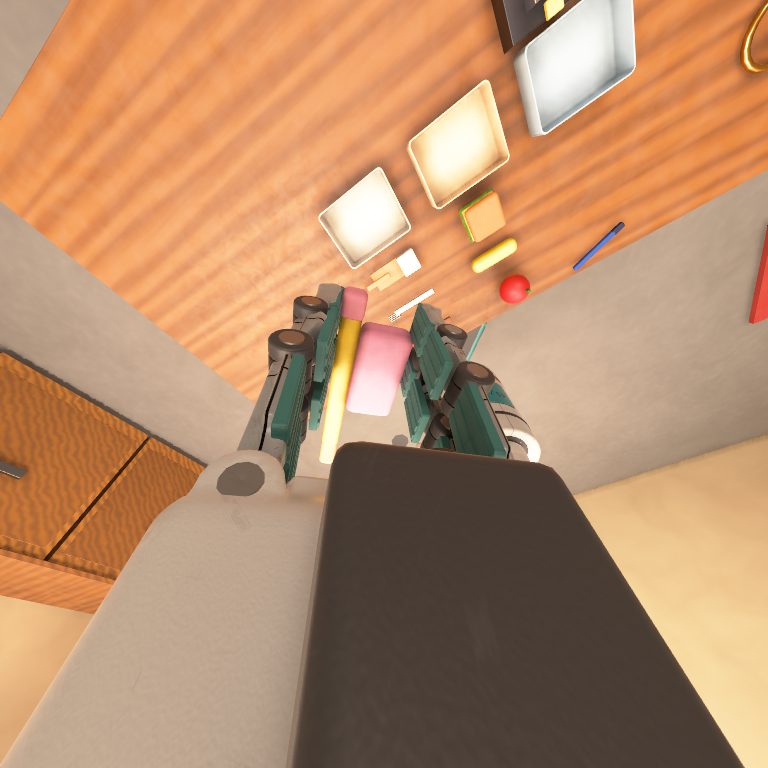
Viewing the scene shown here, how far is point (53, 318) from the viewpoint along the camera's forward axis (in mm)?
1531

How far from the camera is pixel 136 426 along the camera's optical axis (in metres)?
2.040

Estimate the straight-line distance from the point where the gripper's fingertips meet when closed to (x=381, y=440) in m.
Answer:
2.145

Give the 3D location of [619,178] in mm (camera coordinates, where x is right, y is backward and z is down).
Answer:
(516, -606, -450)

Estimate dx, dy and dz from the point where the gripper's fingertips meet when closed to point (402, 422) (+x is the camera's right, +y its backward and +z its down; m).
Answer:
(0.147, -1.978, 0.314)

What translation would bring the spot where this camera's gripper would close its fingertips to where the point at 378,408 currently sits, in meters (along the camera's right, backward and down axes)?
(0.002, -0.029, 0.034)

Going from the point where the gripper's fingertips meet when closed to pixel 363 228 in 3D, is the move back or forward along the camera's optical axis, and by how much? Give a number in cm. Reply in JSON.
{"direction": "forward", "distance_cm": 49.3}

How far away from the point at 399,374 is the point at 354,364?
2.7cm

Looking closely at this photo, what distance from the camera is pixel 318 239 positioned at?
2.145 ft

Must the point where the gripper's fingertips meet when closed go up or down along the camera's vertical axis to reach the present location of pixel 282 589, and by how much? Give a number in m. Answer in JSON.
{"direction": "down", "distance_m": 0.046}

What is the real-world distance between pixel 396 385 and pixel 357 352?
3.2 centimetres

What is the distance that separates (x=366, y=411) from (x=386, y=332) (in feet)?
0.180

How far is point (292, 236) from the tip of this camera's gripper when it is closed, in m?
0.632

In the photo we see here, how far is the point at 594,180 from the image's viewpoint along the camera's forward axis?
607 mm

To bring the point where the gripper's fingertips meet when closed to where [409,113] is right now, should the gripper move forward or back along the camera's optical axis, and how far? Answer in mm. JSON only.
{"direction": "forward", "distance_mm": 382}

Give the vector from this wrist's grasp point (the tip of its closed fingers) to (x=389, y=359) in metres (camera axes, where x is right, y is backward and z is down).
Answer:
(0.008, -0.007, 0.004)

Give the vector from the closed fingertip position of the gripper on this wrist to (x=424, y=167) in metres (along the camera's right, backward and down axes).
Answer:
(0.090, -0.430, -0.434)

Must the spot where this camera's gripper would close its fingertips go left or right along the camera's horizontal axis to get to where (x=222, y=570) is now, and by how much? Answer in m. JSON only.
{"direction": "left", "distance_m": 0.017}

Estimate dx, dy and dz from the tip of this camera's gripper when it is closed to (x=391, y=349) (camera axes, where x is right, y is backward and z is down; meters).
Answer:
(0.009, -0.003, -0.001)

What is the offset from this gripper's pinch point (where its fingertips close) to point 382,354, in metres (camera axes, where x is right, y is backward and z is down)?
(0.004, -0.005, 0.002)
